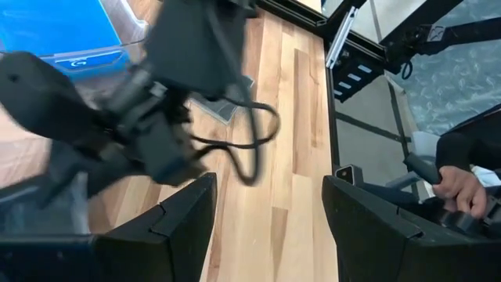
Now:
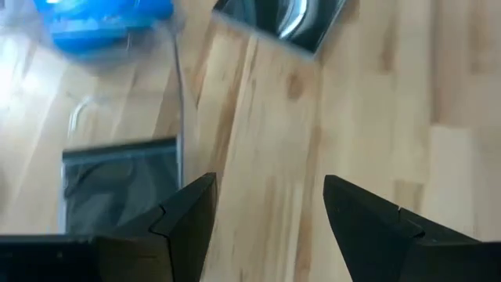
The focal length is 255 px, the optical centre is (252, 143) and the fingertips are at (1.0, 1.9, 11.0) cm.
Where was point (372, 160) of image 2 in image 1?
[260, 193]
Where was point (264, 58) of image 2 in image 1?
[196, 117]
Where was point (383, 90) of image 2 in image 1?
[268, 150]
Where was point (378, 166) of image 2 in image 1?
[263, 197]
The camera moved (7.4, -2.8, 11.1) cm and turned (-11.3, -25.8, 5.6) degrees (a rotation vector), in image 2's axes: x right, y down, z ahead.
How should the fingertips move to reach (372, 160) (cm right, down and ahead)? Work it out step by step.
In image 1: (260, 193)
Lens distortion: small
Corrected for the turn = (260, 193) rotated by (11.3, 25.8, -5.6) degrees = (387, 137)
Parallax in y = 137 - 160 = -23 px
Pixels from centre = 137 - 143 = -6 px
Depth = (focal length * move down - pixels from centre * move ahead) / parallax = (255 * (-2.8) - (-6) * 11.1) / (-23) = (-714 - (-66.6)) / (-23) = -647.4 / (-23) = 28.1 cm
Right of the camera = (x - centre x) * depth / focal length = (372 - 252) * 28.1 / 255 = 13.2 cm
Down from the camera = (y - centre y) * depth / focal length = (160 - 143) * 28.1 / 255 = 1.9 cm
From the fingertips = (right, down, depth) - fingertips = (13.2, 1.9, 28.1) - (1.0, 1.9, 11.0) = (12.2, 0.0, 17.1) cm
Would the fingertips close on that exact spot? no
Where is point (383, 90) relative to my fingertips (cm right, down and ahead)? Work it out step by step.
In image 1: (268, 150)
Lens distortion: small, but there's too little parallax to triangulate reliably
Depth: about 29.8 cm
Right of the camera: about 15.6 cm
Down from the camera: about -6.3 cm
From the fingertips = (right, down, depth) - fingertips = (15.6, -6.3, 29.8) - (1.0, 1.9, 11.0) = (14.6, -8.2, 18.8) cm
Would the fingertips close on that exact spot? no
